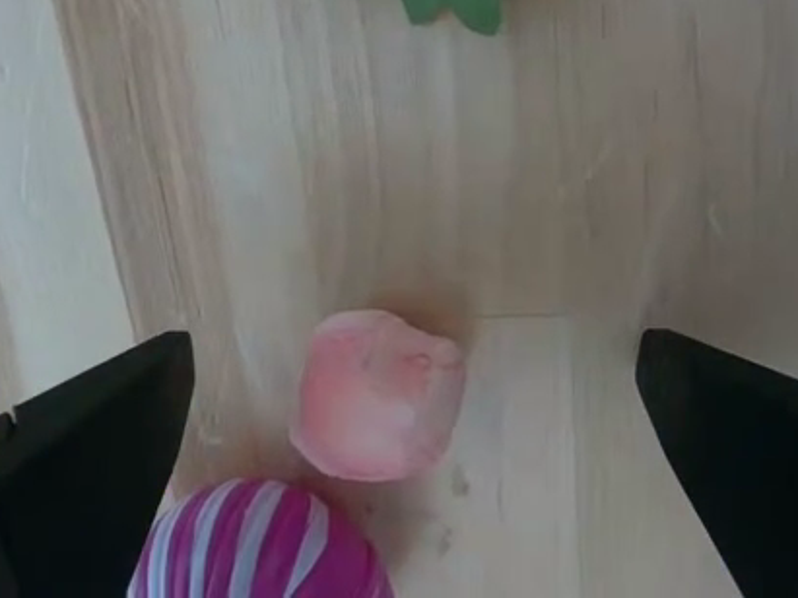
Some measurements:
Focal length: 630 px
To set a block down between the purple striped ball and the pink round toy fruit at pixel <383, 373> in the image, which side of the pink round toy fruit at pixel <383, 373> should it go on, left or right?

Left

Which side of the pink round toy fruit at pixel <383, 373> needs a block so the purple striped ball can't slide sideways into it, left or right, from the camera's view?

Left

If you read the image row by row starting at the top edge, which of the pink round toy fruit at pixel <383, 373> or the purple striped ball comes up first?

The pink round toy fruit

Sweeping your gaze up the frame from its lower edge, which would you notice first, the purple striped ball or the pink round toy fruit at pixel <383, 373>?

The purple striped ball

